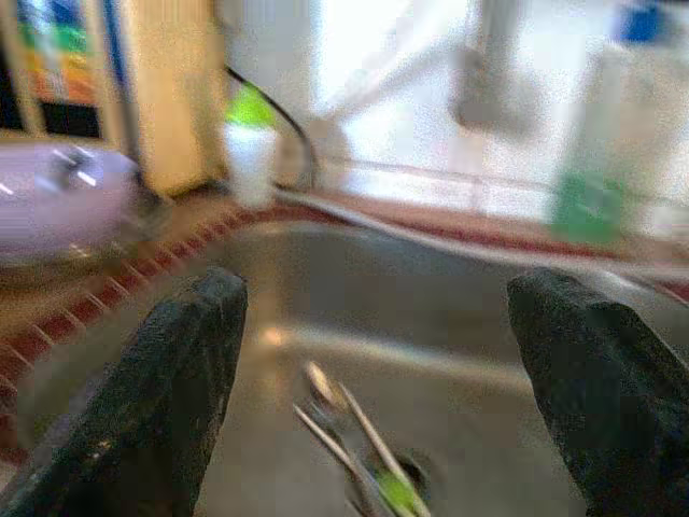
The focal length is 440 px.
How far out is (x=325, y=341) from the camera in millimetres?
472

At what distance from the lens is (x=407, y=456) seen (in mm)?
371

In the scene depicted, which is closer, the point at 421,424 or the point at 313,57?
the point at 421,424

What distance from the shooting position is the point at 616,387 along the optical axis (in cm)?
6.6

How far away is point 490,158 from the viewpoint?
1.533 feet

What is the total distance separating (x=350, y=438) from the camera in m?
0.383

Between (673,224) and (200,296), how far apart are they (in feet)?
1.609

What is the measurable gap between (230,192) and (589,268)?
1.219ft

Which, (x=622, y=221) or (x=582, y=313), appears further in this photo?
(x=622, y=221)

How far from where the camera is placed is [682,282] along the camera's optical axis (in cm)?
35.3

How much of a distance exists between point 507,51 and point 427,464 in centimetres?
39.5

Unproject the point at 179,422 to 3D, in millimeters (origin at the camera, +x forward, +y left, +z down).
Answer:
(66, 25, 26)

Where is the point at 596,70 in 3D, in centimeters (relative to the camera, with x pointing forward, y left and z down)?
(37.9, -22.2, -16.1)

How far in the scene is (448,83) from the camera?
0.451 metres

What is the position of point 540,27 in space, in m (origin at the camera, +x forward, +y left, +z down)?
(0.413, -0.188, -0.216)

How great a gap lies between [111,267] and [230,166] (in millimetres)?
176

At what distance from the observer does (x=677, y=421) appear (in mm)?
57

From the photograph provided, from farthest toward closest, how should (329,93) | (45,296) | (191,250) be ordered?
(329,93) > (191,250) > (45,296)

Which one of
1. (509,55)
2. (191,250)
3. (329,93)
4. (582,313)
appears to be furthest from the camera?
(329,93)

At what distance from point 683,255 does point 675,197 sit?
7.1 cm

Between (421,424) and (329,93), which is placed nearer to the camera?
(421,424)

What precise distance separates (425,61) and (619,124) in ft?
0.633

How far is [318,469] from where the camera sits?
0.354 m
